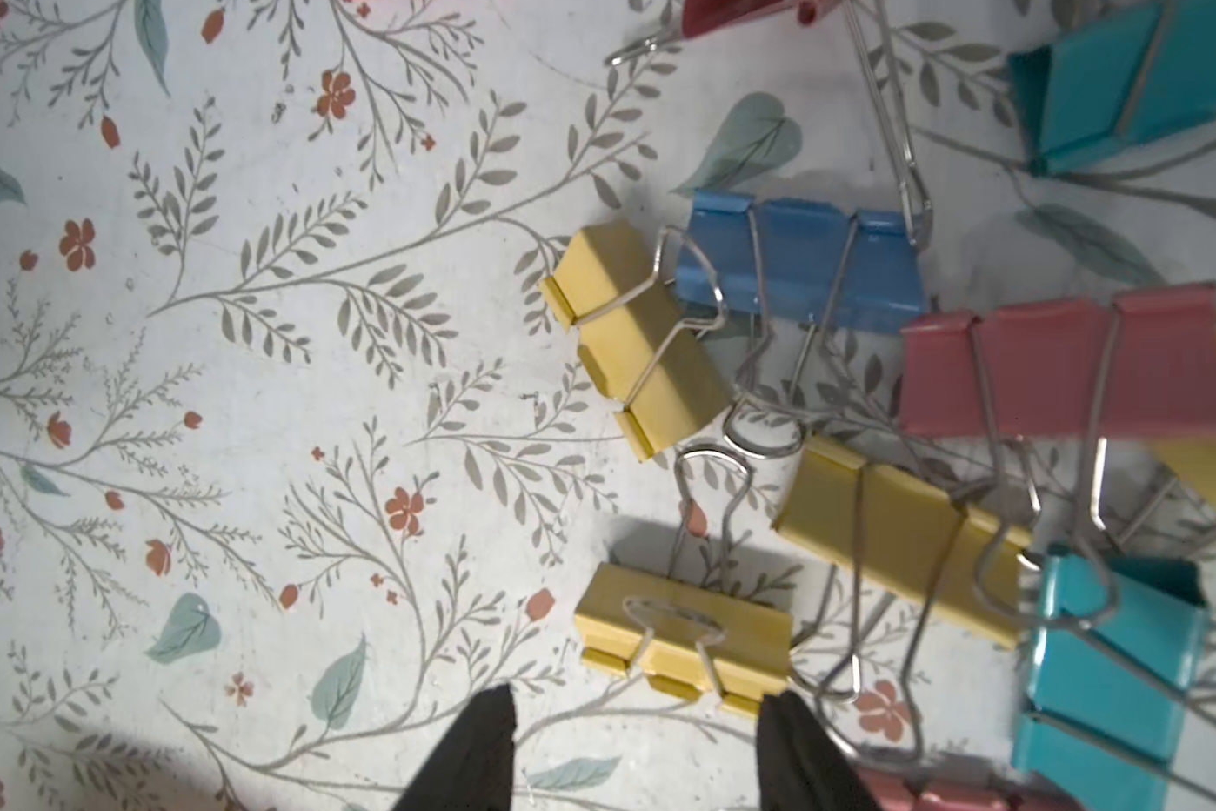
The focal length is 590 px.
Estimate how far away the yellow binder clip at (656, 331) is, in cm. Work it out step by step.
Actual span ~ 4.9 cm
Edge pixels: (595, 225), (709, 421)
Span in pixels = sqrt((709 - 595)**2 + (421 - 225)**2) = 227 px
Depth = focal length * actual span / span in pixels = 590 * 4.9 / 227 = 12.7 cm
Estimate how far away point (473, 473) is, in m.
0.166
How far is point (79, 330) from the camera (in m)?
0.196
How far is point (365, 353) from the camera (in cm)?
17.1
